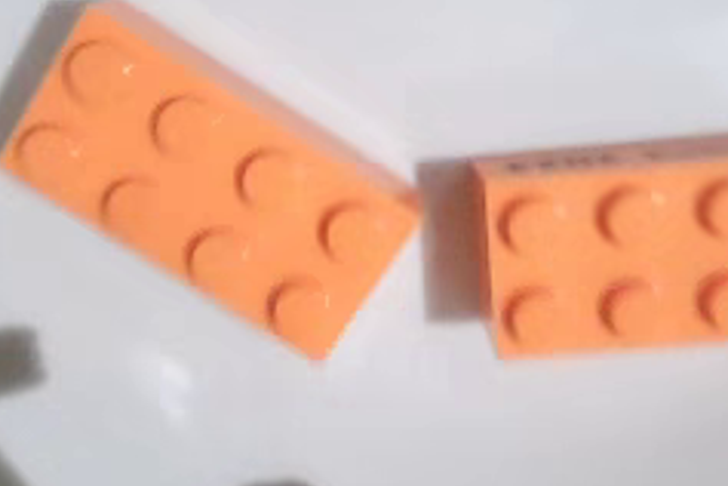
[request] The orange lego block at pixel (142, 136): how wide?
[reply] 1.9 centimeters
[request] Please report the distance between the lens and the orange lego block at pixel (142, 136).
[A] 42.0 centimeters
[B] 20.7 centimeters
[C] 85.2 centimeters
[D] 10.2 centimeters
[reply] [D]
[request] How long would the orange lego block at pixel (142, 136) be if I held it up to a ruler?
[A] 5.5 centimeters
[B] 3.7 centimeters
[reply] [B]
